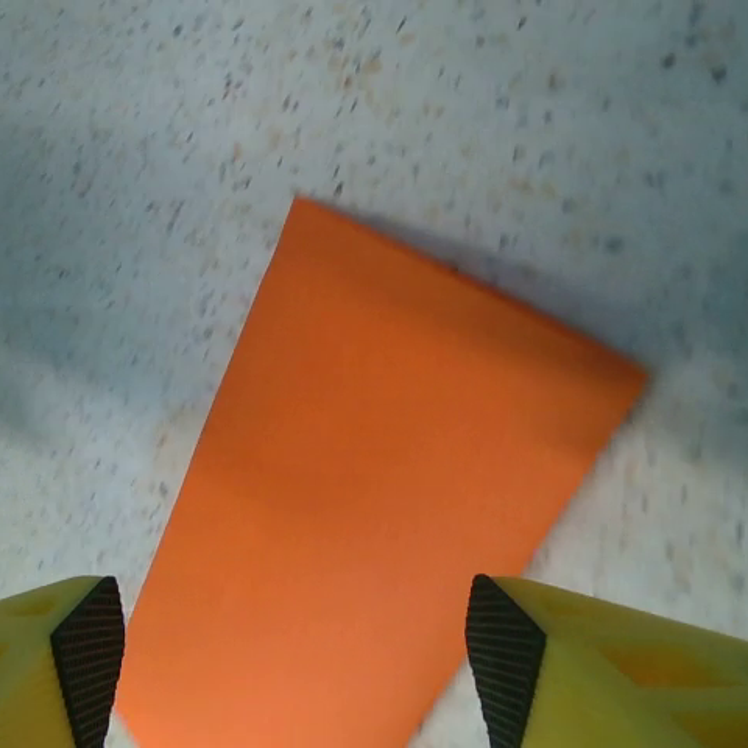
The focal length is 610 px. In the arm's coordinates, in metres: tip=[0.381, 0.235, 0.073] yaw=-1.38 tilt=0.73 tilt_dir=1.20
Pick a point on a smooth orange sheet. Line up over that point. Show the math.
Smooth orange sheet: at (405, 424)
Where the gripper would land: (455, 507)
Gap right in the picture ≈ -0.013 m
Gap up in the picture ≈ 0.019 m
Picture right, in the arm's axes = (cos(yaw), sin(yaw)) = (cos(-1.38), sin(-1.38)) = (0.190, -0.982)
Picture up, in the arm's axes = (-sin(yaw), cos(yaw)) = (0.982, 0.190)
Move = gap right × picture right + gap up × picture up = -0.013 × (0.190, -0.982) + 0.019 × (0.982, 0.190) = (0.016, 0.016) m
New position = tip + move = (0.381, 0.235) + (0.016, 0.016) = (0.397, 0.251) m
Distance to move = √(0.016² + 0.016²) = 0.023 m
Lined up before the move (within 0.02 m)? 0.023 ≥ 0.02, so no
